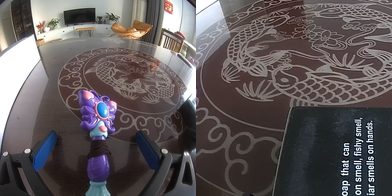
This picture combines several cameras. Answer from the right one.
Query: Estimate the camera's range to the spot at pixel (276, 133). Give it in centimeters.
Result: approximately 14.8 centimetres
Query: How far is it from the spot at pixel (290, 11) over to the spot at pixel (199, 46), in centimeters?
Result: approximately 13.1 centimetres
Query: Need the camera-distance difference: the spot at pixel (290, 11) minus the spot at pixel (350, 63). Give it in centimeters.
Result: approximately 10.5 centimetres
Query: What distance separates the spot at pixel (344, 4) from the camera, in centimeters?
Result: approximately 28.2 centimetres
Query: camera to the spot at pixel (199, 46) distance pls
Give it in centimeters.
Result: approximately 27.9 centimetres
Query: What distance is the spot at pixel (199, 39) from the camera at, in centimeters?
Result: approximately 29.7 centimetres
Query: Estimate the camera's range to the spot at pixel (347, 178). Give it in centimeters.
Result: approximately 8.4 centimetres
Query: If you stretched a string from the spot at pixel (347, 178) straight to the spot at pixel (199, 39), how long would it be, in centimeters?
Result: approximately 29.3 centimetres
